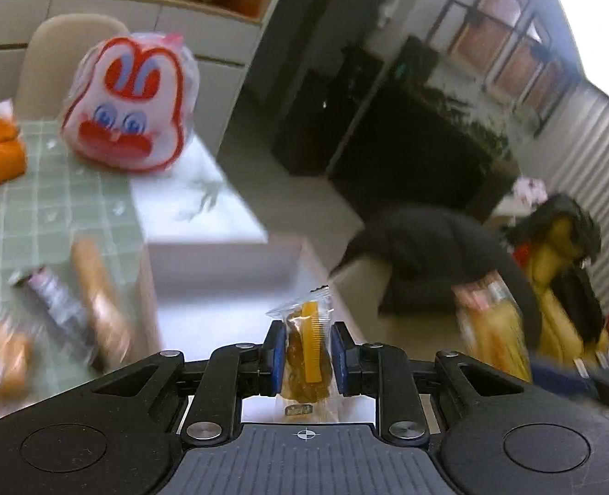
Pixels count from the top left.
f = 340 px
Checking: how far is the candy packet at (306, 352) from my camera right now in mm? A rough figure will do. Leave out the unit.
126
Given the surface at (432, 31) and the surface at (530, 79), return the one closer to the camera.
surface at (432, 31)
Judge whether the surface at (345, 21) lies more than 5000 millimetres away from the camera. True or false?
False.
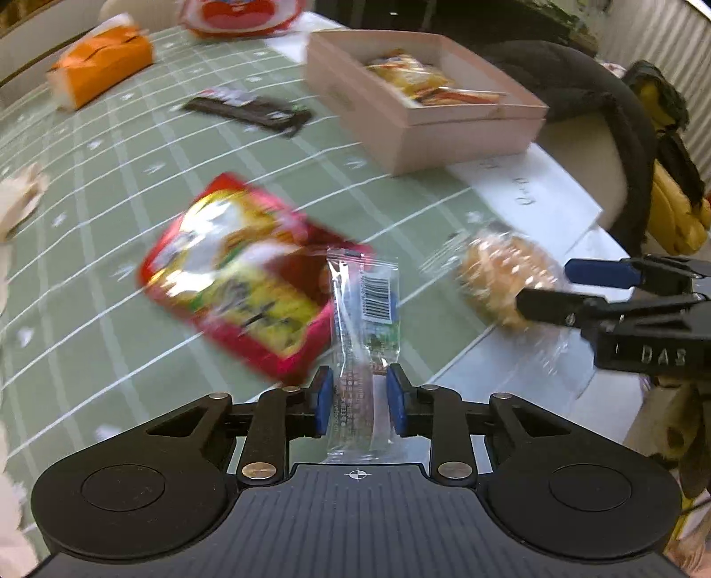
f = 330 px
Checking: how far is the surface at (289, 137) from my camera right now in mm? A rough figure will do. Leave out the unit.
273
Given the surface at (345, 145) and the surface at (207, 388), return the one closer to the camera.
surface at (207, 388)
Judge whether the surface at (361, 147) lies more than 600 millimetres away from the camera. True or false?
False.
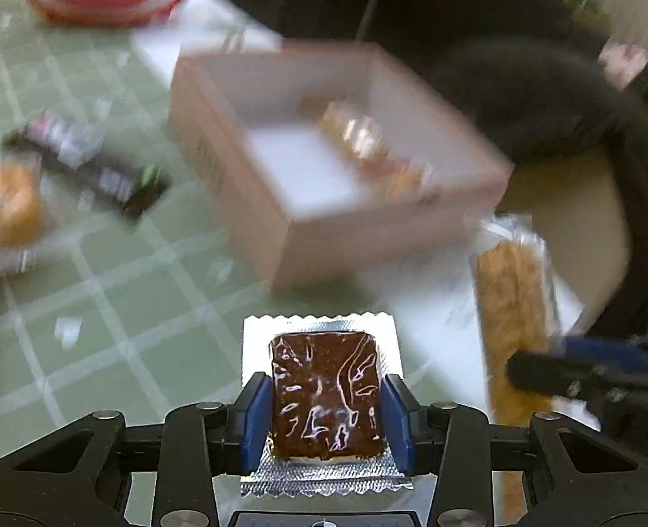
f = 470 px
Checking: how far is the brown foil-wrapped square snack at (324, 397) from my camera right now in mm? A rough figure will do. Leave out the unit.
134
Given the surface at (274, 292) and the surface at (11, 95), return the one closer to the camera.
surface at (274, 292)
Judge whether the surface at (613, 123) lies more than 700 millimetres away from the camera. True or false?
False.
